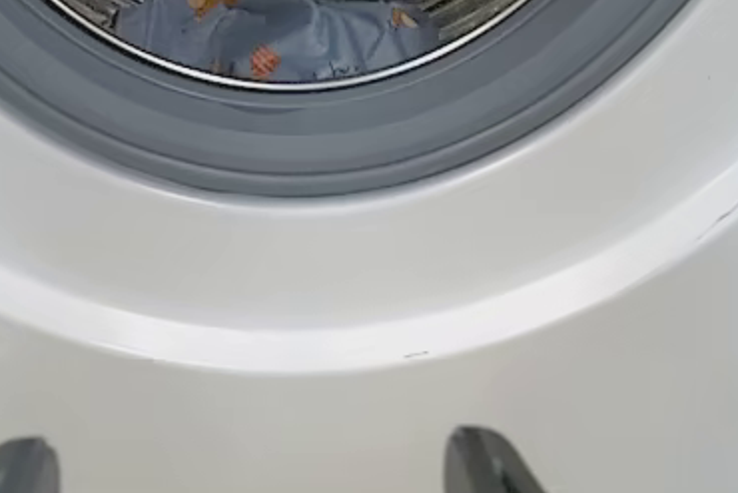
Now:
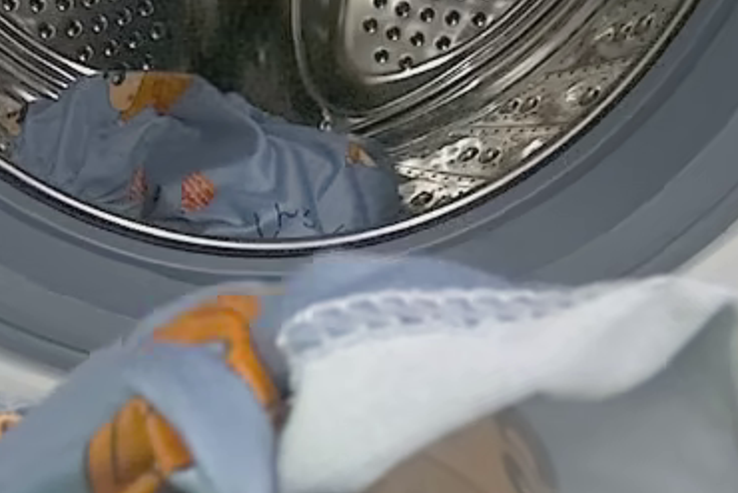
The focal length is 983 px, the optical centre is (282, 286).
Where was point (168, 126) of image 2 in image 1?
[237, 17]
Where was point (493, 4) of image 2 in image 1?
out of view
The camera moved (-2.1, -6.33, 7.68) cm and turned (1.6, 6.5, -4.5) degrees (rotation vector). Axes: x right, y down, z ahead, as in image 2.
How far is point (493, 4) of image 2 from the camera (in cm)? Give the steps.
In image 1: out of view, so can't triangulate
Depth by eye ≈ 57.3 cm
